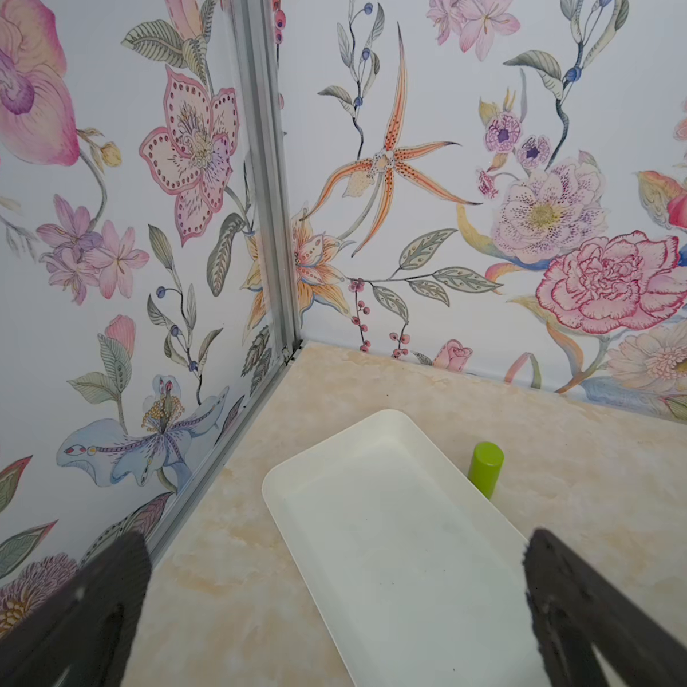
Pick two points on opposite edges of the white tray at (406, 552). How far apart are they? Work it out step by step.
Physical size ≈ 18.9 cm
Edges: (322, 617), (511, 525)
Apparent size = √((511 − 322)² + (617 − 525)²) = 210 px
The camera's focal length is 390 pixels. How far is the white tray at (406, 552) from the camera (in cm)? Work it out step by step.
Distance from the camera = focal length × physical size ÷ apparent size = 390 × 18.9 ÷ 210 = 35.1 cm
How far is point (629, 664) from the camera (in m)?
0.06
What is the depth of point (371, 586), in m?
0.36
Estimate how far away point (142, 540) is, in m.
0.09
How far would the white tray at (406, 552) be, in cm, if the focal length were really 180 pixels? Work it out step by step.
Distance from the camera = focal length × physical size ÷ apparent size = 180 × 18.9 ÷ 210 = 16.2 cm
